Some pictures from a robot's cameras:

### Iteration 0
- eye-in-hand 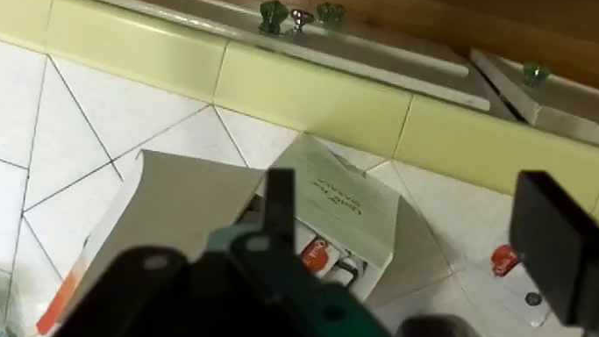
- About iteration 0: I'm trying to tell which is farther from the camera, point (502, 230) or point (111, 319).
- point (502, 230)
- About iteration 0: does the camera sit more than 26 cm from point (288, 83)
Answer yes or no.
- yes

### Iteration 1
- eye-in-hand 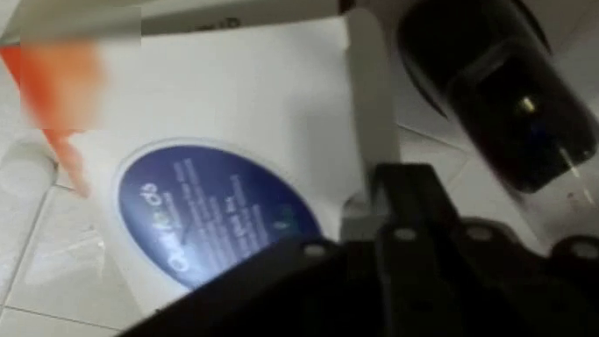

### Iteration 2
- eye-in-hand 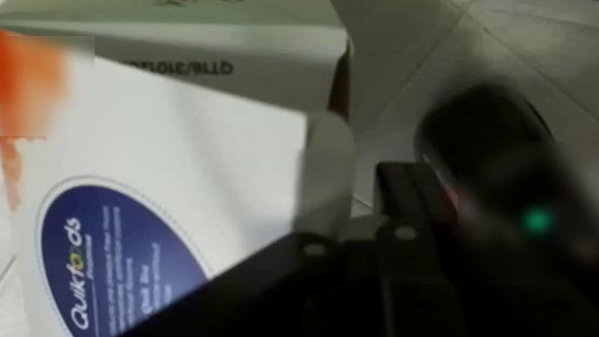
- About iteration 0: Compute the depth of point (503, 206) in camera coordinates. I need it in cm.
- 50.9 cm
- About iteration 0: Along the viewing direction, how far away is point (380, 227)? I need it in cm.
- 43.4 cm
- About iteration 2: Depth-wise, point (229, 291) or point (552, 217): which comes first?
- point (229, 291)
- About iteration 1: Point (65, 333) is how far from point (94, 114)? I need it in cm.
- 31.2 cm
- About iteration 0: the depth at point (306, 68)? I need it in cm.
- 50.8 cm
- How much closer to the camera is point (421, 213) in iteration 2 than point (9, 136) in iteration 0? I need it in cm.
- 43.6 cm
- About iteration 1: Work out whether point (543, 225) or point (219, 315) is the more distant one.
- point (543, 225)
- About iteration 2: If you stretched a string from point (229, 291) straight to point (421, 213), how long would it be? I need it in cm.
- 5.1 cm
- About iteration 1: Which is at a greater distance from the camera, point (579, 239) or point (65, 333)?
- point (65, 333)
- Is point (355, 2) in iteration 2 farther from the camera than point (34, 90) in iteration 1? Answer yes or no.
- yes
